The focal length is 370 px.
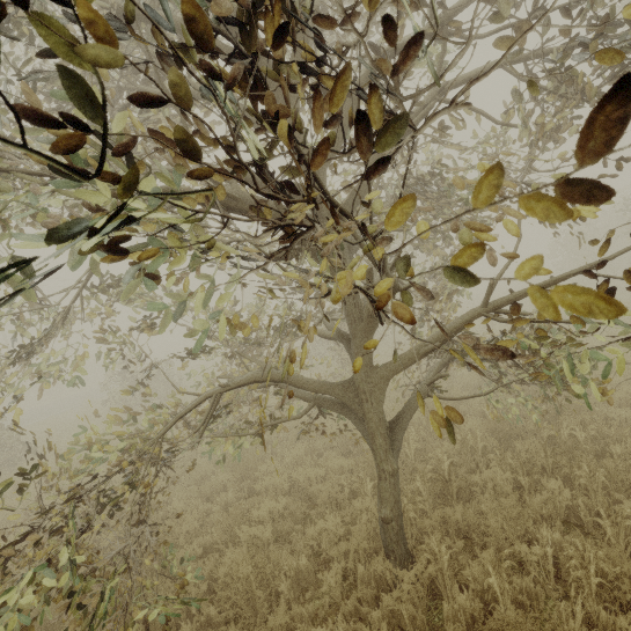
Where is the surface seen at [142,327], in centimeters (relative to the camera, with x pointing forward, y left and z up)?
(481, 216, -15)

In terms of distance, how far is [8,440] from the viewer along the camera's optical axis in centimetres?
1286

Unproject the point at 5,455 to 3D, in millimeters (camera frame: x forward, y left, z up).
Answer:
(12892, 10320, -4705)

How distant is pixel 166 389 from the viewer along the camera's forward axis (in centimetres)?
1846

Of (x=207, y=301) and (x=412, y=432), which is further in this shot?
(x=412, y=432)

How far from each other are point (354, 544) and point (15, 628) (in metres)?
3.21

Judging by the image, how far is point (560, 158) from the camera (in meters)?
3.39

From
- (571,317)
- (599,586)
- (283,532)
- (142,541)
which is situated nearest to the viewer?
(571,317)

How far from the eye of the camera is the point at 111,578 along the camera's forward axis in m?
3.10

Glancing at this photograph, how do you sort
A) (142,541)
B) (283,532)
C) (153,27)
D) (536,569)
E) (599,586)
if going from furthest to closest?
(142,541) → (283,532) → (536,569) → (599,586) → (153,27)

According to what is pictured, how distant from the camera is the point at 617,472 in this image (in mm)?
4544

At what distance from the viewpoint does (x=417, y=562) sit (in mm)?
4131

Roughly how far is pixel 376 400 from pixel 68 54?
373 centimetres

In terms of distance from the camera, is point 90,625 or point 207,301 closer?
point 207,301

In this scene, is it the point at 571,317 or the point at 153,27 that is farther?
the point at 571,317

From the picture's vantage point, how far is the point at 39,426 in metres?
18.4

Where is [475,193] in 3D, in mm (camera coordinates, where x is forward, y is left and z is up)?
(718, -316, 238)

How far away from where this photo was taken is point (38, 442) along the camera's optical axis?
15.8 metres

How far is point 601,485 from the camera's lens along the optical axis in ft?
14.3

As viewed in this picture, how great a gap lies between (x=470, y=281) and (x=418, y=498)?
4864 millimetres

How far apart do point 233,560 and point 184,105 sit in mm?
5315

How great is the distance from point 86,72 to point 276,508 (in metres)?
6.98

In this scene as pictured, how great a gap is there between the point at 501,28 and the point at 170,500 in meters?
9.15
